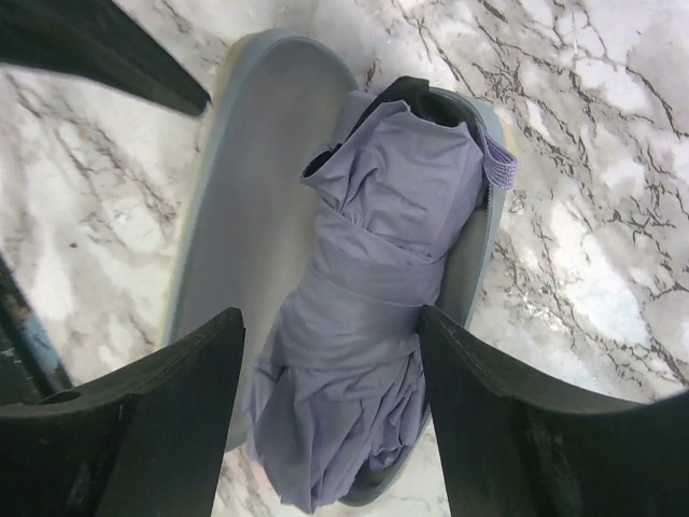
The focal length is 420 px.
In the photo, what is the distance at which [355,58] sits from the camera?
0.198m

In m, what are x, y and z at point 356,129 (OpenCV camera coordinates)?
(0.003, -0.042, 0.136)

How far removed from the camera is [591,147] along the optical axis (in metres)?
0.185

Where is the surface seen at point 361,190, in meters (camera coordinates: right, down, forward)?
(0.005, -0.023, 0.138)

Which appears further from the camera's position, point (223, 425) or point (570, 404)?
point (223, 425)

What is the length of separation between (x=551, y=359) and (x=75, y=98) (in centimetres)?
28.4

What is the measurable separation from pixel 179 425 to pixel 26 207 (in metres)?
0.226

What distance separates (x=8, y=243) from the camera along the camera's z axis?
0.829 ft

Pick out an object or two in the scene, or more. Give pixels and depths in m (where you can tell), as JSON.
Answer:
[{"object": "folded umbrella", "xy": [377, 323], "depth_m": 0.144}, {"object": "open case", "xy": [247, 162]}]

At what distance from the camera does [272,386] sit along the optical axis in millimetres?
154

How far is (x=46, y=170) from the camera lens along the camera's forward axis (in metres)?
0.239

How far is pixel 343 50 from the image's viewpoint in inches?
7.81

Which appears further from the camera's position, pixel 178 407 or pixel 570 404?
pixel 178 407

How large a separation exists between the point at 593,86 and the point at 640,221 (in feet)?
0.206

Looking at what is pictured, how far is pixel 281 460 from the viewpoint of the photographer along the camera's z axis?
0.144 m

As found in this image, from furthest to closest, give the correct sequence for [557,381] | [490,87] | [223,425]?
[490,87], [223,425], [557,381]

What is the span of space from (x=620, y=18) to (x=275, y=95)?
14.8 cm

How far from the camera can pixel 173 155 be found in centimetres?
22.3
